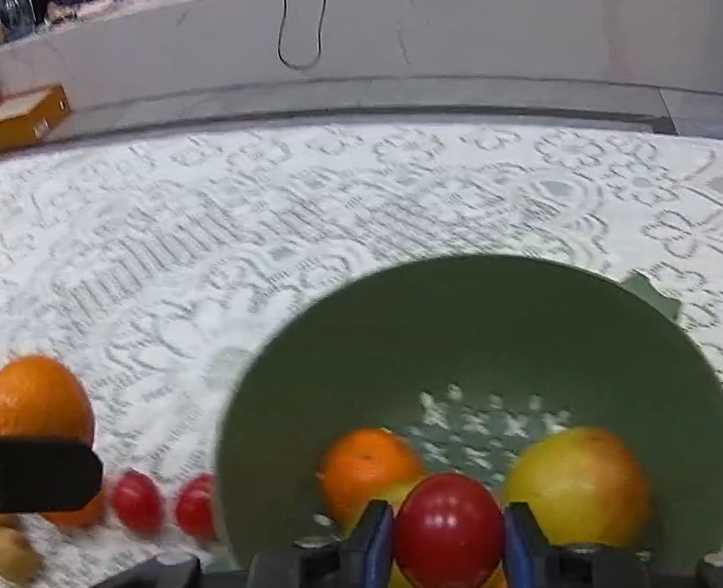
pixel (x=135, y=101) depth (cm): 197.6
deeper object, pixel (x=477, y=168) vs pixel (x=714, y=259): pixel (x=477, y=168)
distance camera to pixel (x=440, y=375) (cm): 32.5
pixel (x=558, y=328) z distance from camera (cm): 29.4
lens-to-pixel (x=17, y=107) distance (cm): 191.9
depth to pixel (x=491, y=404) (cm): 32.4
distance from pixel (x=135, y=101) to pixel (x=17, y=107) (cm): 44.6
